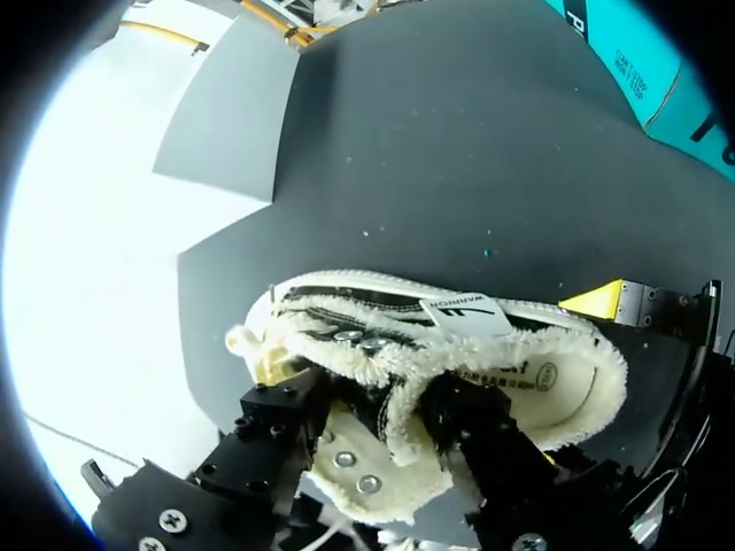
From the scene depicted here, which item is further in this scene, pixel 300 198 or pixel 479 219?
pixel 300 198

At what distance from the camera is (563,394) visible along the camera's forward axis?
9.1 cm

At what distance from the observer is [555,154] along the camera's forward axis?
0.112 m

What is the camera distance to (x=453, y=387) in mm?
83

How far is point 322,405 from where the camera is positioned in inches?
3.62

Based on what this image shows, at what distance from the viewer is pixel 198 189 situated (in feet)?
0.558

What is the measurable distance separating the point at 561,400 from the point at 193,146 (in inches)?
12.84

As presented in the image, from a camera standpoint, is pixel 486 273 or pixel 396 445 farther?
pixel 486 273

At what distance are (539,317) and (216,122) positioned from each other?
0.301 metres

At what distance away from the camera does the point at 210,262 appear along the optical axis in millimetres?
317

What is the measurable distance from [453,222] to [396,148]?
7.6 cm

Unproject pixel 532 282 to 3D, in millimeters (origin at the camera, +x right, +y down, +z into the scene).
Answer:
(96, 0, 125)

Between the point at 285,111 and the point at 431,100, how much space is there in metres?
0.200

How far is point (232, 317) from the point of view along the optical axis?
279mm

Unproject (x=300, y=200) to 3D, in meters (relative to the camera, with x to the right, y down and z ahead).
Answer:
(-0.072, -0.079, 0.219)

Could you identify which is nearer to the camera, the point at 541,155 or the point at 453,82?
the point at 541,155

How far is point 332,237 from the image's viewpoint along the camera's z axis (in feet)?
0.647

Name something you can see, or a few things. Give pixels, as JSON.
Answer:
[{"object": "tongue", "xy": [396, 395]}]
